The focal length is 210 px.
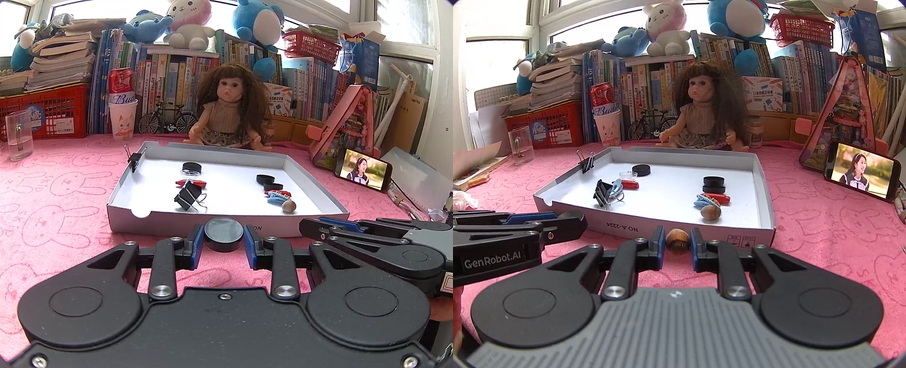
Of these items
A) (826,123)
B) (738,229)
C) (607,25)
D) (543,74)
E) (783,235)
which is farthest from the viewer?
(607,25)

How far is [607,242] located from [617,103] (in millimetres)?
501

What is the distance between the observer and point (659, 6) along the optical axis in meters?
0.53

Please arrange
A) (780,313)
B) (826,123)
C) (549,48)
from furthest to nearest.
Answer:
(549,48)
(826,123)
(780,313)

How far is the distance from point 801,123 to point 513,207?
0.59 m

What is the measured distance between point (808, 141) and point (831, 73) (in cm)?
34.3

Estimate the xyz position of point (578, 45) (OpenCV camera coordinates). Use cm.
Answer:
(-31.9, -43.6, 52.4)

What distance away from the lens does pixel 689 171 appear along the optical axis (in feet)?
1.25

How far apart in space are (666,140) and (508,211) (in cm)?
37.1

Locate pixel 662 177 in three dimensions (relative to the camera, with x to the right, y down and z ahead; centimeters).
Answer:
(-2.6, -0.5, 36.2)

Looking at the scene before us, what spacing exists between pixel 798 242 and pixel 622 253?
201 millimetres

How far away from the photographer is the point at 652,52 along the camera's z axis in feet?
1.83

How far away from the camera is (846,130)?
313 mm

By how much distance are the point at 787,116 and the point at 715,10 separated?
38.1 cm

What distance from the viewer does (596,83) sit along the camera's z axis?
0.56 m

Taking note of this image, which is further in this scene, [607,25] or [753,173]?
[607,25]

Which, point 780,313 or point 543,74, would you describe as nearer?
point 780,313

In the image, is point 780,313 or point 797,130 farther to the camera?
point 797,130

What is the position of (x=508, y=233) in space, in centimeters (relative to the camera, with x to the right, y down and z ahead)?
(-9.2, 2.9, 8.5)

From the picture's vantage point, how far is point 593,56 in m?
0.52

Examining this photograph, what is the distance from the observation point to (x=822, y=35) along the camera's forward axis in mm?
415

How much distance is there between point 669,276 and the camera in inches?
6.98

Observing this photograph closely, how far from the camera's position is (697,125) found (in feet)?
1.66
